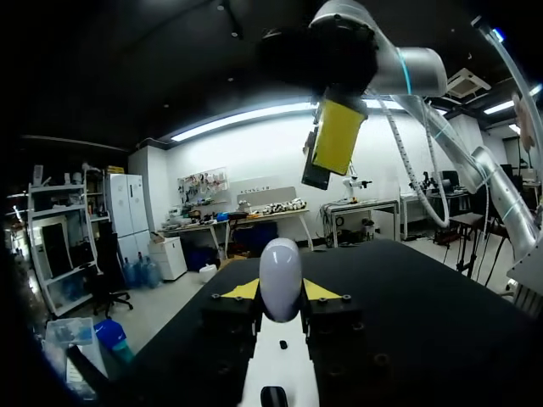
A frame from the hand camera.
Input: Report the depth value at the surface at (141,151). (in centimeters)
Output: 271.2 centimeters
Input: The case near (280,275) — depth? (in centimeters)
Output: 8.5 centimeters
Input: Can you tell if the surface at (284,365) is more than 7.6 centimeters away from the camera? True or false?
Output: true
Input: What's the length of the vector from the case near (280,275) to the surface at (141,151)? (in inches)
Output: 165.8 inches
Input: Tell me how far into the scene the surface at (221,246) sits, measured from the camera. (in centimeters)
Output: 295.1 centimeters
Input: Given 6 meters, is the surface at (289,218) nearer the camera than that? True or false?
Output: true
